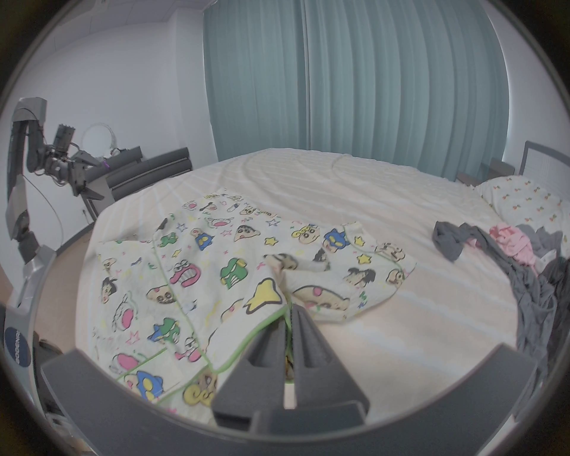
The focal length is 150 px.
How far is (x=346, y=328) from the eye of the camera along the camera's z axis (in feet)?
0.474

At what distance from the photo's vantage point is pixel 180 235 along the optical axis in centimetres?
27.6

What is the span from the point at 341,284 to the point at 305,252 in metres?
0.077

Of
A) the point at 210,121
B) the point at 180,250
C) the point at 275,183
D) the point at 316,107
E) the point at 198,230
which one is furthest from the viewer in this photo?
the point at 210,121

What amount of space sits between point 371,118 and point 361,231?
1218mm

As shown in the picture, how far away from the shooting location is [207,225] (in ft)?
1.056

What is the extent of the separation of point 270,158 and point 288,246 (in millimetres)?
847

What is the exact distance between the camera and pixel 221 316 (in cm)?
16.4

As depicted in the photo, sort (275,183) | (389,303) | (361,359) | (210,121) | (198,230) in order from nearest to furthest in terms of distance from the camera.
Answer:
(361,359)
(389,303)
(198,230)
(275,183)
(210,121)

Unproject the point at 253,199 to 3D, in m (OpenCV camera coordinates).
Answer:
(-0.086, -0.082, 0.425)

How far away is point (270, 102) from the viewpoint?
1.332 m

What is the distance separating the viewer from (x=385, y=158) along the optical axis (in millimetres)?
1045

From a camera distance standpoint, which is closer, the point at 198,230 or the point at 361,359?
the point at 361,359

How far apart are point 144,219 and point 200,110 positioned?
7.532 ft

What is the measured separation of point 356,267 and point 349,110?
135.9cm

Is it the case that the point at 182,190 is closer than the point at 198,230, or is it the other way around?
the point at 198,230

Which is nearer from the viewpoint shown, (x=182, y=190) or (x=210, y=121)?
(x=182, y=190)

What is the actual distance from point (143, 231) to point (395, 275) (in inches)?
22.55

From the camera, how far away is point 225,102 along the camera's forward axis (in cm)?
160.6

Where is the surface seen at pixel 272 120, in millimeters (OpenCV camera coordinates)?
(-128, -1158, 1439)

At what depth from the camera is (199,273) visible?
0.715 feet

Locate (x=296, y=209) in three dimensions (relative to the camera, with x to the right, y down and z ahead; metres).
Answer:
(0.029, -0.046, 0.363)

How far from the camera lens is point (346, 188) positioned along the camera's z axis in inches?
17.87
